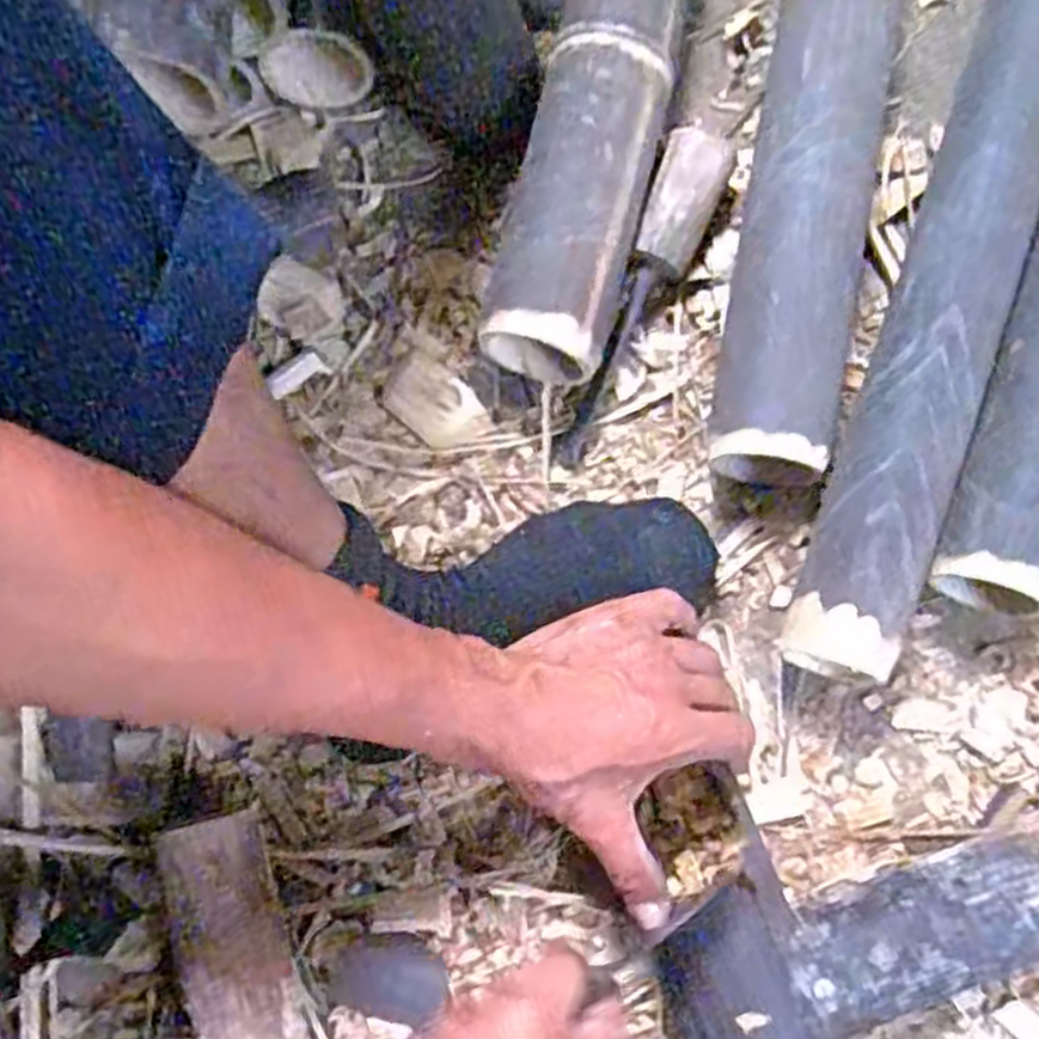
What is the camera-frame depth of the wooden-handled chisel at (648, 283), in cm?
57.6
